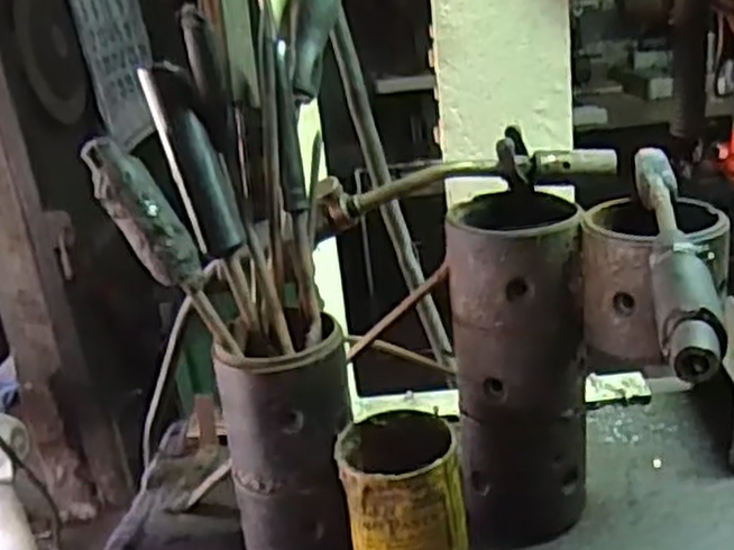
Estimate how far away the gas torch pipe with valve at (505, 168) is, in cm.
60.7
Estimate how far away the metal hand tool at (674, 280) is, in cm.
48.3
